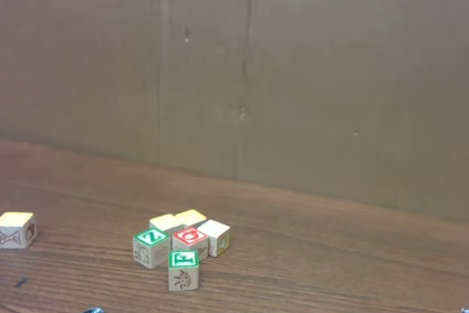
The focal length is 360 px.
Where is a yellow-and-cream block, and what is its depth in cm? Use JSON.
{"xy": [13, 230], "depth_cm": 39.2}
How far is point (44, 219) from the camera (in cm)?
46.3
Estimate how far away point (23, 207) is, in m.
0.485
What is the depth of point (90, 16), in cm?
59.5
